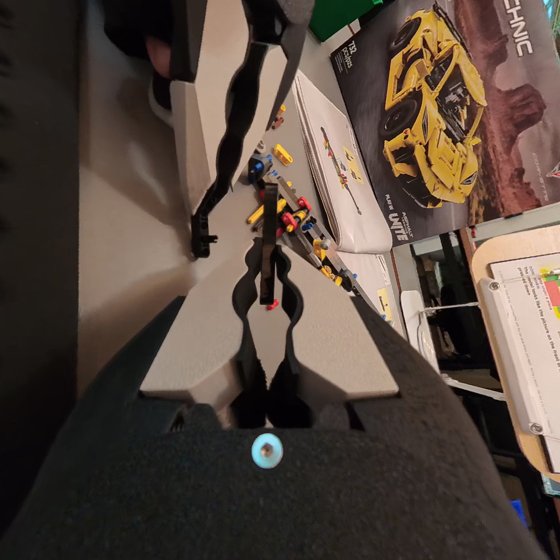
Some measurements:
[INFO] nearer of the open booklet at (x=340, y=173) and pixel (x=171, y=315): Pixel (x=171, y=315).
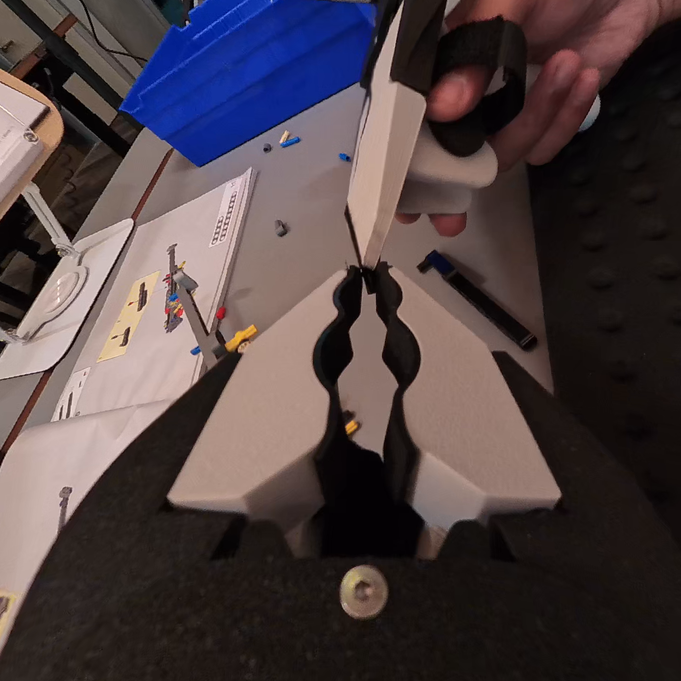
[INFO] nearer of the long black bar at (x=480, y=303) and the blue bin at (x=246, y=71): The long black bar.
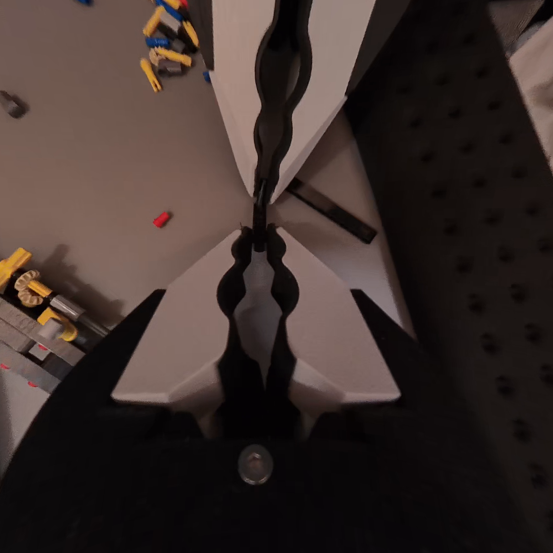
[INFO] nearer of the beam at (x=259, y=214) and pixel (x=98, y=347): Pixel (x=98, y=347).
